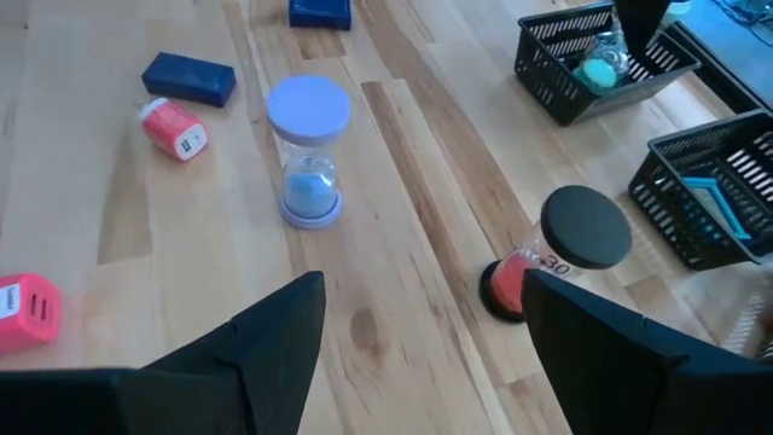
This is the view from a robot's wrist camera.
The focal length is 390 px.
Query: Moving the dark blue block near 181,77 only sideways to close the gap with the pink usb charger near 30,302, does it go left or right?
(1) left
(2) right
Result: 1
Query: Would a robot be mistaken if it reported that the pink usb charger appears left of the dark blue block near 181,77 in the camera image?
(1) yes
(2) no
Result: 2
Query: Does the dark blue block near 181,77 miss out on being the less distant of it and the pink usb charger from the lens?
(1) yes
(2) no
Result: 1
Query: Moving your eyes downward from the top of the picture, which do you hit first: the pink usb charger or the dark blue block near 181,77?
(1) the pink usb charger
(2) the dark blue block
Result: 2
